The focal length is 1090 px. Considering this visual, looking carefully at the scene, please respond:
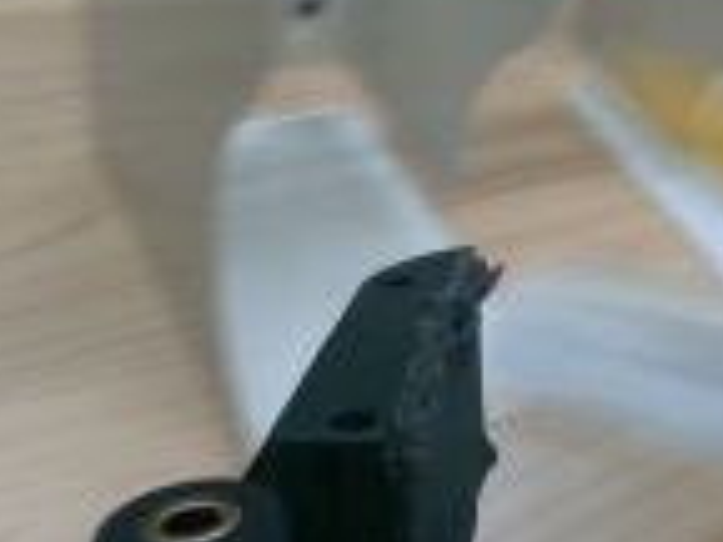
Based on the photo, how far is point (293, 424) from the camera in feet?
0.267

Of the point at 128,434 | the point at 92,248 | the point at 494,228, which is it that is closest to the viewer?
the point at 128,434

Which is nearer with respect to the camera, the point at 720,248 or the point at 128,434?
the point at 128,434

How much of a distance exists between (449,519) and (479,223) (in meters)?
0.266

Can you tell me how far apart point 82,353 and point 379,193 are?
10.5cm

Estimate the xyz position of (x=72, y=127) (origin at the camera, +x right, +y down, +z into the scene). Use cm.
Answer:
(-8.3, -4.2, 36.1)

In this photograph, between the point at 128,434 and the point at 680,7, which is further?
the point at 680,7

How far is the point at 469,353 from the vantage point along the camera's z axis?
0.097 meters

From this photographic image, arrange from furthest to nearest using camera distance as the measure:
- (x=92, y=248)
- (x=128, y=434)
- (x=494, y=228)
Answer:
1. (x=494, y=228)
2. (x=92, y=248)
3. (x=128, y=434)

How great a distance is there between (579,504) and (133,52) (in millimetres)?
154

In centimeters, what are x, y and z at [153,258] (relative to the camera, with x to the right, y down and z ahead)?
(-5.4, -0.3, 32.0)

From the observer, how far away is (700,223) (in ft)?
1.206

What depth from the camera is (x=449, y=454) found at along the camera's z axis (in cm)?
9.1

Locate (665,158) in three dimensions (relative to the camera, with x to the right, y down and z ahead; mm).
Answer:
(111, -42, 391)

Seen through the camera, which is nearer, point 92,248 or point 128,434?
point 128,434

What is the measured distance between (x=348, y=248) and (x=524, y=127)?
9.5 cm

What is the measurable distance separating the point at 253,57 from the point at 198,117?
0.135 ft

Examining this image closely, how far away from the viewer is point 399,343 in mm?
92

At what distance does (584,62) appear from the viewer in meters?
0.430

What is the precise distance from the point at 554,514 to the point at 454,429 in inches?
7.59

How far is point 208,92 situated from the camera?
23.9cm

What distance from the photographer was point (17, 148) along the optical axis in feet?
1.149

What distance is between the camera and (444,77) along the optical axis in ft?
1.049
